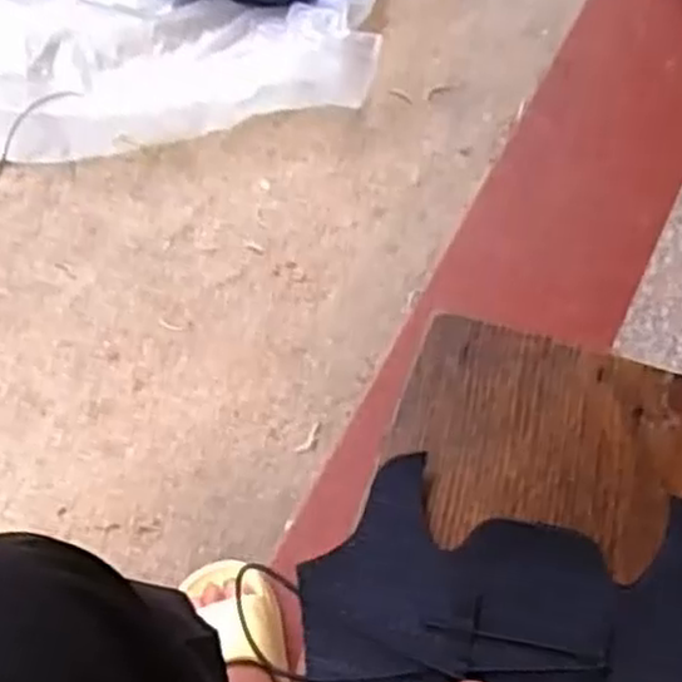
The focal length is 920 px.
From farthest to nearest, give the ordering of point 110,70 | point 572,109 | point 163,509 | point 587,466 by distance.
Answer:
point 110,70
point 572,109
point 163,509
point 587,466

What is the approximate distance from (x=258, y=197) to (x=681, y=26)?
0.607 metres

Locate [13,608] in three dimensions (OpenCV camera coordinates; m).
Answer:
(-0.146, 0.119, 0.403)

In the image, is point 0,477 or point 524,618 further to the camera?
point 0,477

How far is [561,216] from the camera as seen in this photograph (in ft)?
3.516

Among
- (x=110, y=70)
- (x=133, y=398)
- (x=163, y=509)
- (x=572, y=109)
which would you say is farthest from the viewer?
(x=110, y=70)

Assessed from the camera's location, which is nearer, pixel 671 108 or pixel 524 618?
pixel 524 618

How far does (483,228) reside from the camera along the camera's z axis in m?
1.061

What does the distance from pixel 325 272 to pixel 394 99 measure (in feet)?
0.975

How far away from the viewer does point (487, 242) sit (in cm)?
104.7

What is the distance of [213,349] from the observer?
1048 millimetres

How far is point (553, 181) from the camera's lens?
109.8 cm

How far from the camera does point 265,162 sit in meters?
1.195

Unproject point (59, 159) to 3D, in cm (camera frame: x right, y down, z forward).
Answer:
(-36.0, -22.7, 123.1)

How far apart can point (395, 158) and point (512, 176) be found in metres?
0.156

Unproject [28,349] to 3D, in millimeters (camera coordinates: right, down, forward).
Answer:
(-360, 12, 1079)

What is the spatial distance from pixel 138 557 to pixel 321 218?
461 millimetres

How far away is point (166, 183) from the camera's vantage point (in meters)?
1.198

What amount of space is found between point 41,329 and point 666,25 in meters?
0.890

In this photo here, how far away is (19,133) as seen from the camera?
1176mm

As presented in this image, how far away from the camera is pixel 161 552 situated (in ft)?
2.961

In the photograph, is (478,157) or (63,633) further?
(478,157)

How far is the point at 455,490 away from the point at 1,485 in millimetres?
667
